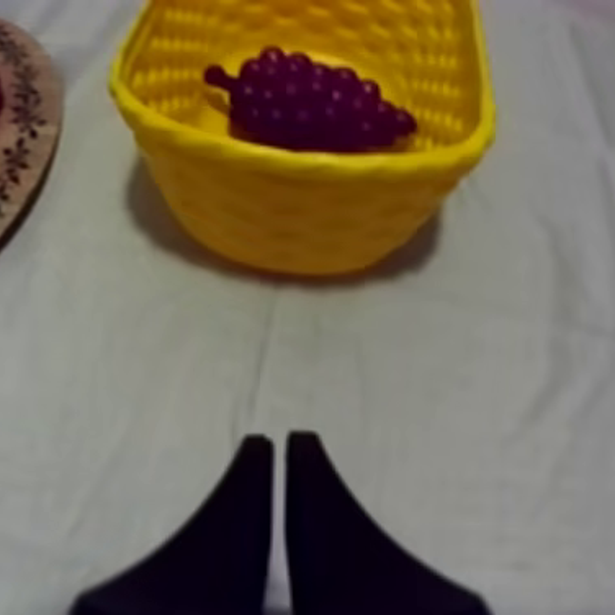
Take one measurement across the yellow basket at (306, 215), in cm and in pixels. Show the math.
True size: about 15.4 cm
Opposite edges: (136, 137), (491, 137)
Size in the image = 491 - 136 = 355 px
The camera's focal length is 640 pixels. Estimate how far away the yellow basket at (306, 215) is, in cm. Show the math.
Depth = focal length * true size / size in the image = 640 * 15.4 / 355 = 27.8 cm
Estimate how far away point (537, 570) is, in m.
0.276
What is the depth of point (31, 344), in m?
0.302
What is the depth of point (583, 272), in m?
0.374
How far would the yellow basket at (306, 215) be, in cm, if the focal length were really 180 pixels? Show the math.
Depth = focal length * true size / size in the image = 180 * 15.4 / 355 = 7.8 cm
